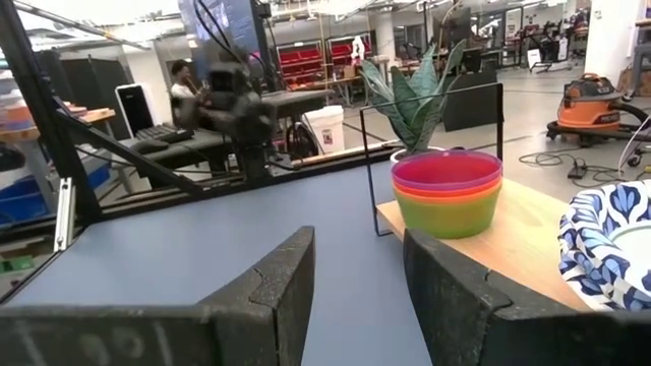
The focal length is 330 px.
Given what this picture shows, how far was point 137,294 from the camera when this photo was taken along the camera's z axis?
42.1cm

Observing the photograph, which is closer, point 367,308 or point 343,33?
point 367,308

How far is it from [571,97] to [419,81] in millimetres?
3232

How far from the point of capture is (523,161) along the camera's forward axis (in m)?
2.82

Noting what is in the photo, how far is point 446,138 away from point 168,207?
10.934 feet

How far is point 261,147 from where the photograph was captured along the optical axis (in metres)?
0.74

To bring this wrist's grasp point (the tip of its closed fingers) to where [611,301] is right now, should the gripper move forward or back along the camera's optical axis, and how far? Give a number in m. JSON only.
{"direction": "forward", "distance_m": 0.085}

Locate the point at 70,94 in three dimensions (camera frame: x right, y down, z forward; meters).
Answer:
(-2.309, -0.820, 2.933)

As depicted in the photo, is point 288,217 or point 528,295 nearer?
point 528,295

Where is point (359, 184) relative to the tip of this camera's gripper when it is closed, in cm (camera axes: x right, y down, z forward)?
(5.6, -1.9, 56.0)

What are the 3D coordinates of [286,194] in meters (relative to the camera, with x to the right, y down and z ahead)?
(-0.084, 0.020, 0.684)

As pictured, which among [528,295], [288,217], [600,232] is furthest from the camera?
[288,217]

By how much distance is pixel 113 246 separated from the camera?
572 millimetres

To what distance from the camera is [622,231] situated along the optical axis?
0.25m

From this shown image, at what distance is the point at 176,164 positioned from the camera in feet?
3.22

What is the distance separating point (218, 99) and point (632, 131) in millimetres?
3557

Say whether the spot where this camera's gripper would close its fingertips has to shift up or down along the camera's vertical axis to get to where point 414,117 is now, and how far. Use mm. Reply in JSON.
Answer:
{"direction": "up", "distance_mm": 124}

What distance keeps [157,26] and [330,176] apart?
149.01 inches

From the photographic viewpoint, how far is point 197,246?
1.733ft

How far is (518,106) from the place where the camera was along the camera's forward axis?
4210 mm

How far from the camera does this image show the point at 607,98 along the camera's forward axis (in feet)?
9.16

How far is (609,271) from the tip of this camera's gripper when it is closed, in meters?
0.19

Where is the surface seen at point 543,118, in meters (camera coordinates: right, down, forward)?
(2.455, -0.752, 3.685)

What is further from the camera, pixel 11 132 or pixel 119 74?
pixel 119 74

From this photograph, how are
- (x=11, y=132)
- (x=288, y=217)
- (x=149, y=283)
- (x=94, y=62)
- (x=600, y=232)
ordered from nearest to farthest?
(x=600, y=232) < (x=149, y=283) < (x=288, y=217) < (x=11, y=132) < (x=94, y=62)

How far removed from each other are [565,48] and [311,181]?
536.9 centimetres

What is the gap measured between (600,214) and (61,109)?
2.706ft
